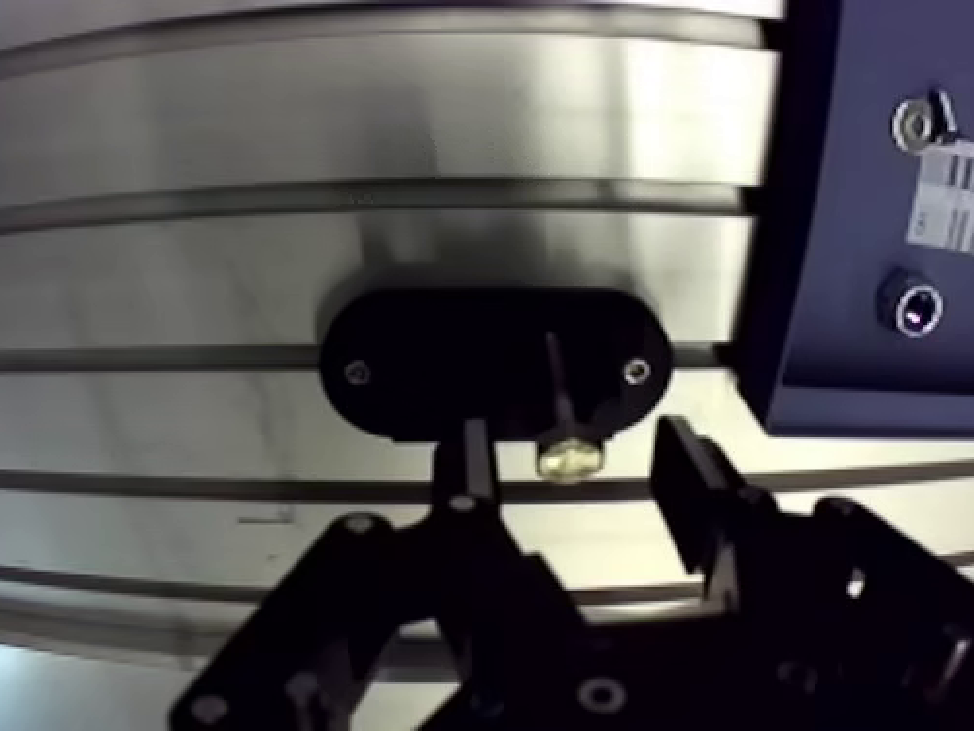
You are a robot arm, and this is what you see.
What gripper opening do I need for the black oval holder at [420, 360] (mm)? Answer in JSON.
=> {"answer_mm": 44}
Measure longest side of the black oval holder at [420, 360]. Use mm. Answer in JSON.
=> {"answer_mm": 103}
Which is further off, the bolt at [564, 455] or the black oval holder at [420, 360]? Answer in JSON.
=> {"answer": "black oval holder"}
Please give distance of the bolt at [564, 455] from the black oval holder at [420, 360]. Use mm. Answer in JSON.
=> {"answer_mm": 54}
